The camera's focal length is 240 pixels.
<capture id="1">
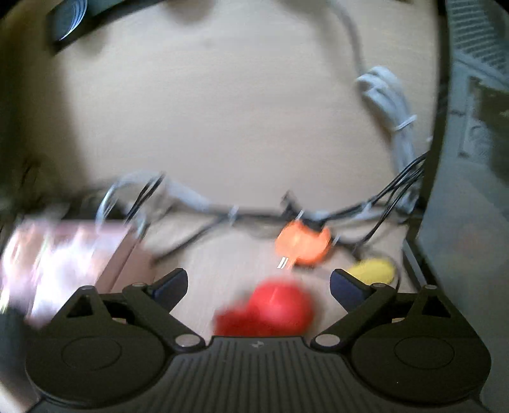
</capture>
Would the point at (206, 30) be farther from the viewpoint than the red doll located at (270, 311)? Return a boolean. true
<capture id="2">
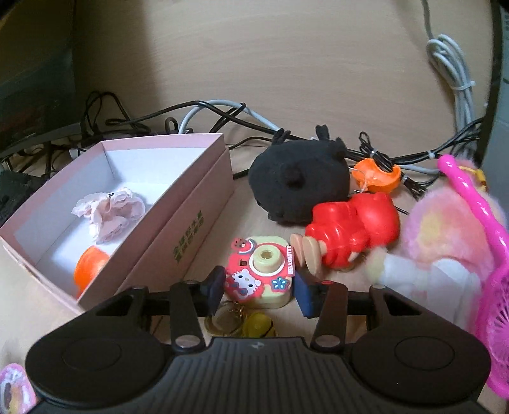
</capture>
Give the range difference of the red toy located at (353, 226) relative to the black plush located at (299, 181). -0.027 metres
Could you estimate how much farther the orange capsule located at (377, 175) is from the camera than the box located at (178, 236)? 0.066 metres
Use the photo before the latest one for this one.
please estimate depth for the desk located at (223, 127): 0.251 metres
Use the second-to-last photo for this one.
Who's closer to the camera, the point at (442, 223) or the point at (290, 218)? the point at (442, 223)
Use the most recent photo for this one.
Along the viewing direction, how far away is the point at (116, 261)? 0.106 metres
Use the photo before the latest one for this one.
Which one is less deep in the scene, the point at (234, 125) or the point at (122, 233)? the point at (122, 233)
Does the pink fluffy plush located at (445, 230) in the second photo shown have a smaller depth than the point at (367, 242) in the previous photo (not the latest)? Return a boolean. true
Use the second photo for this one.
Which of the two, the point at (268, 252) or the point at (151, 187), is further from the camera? the point at (151, 187)
